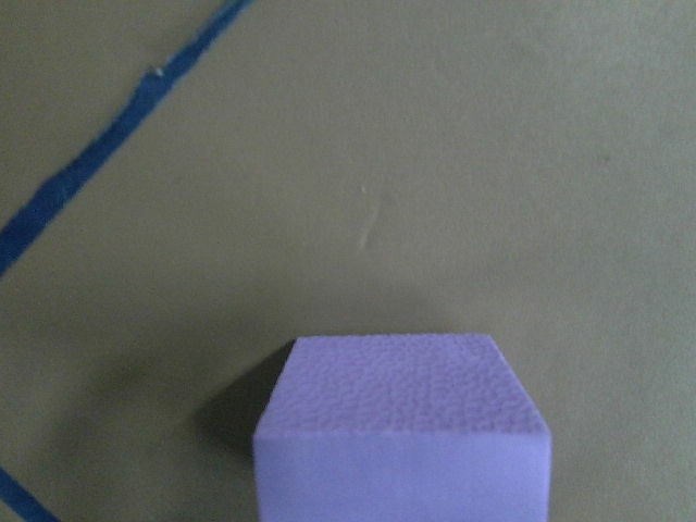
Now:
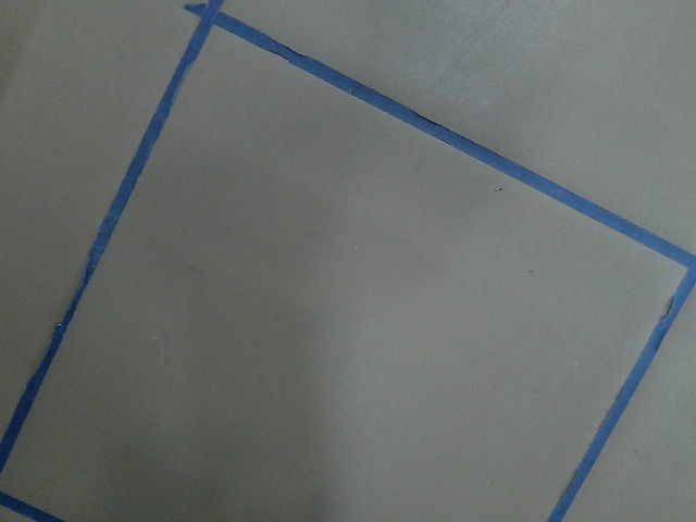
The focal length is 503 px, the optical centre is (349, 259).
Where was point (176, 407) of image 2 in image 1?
hidden
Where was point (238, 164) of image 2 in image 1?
out of view
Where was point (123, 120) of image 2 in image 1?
out of view
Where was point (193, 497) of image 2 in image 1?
out of view
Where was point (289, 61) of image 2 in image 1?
out of view
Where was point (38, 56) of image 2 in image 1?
out of view
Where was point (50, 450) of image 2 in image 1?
[46, 343]
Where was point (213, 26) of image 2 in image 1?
out of view
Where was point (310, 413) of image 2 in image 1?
[620, 472]
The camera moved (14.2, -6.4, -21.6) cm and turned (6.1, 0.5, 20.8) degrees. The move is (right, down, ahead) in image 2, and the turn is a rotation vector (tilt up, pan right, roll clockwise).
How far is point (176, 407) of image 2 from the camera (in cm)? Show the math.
In image 1: hidden, so can't triangulate
Depth ≈ 37.8 cm
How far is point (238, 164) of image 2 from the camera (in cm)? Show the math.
In image 1: out of view, so can't triangulate
Depth ≈ 36.4 cm
